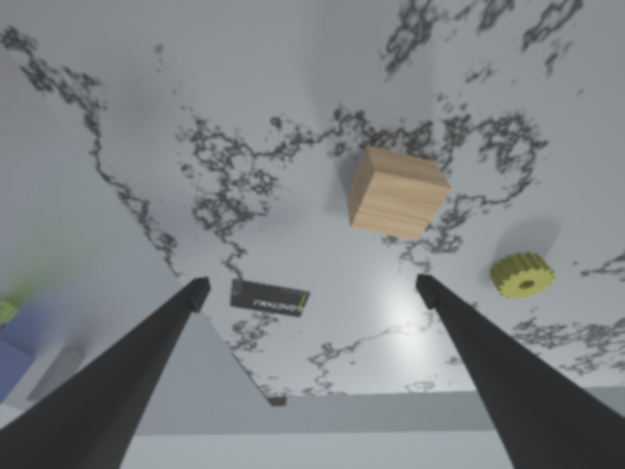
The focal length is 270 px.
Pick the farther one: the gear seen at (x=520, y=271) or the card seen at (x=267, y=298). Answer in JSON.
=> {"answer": "card"}
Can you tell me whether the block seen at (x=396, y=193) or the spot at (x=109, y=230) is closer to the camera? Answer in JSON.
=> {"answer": "block seen at (x=396, y=193)"}
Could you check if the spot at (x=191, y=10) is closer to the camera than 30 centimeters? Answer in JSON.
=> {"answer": true}
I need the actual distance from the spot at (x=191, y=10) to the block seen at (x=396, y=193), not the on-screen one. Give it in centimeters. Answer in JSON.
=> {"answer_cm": 15.1}
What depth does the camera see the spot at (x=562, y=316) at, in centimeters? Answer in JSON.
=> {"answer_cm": 32.6}
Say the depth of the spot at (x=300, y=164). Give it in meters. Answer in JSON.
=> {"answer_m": 0.201}
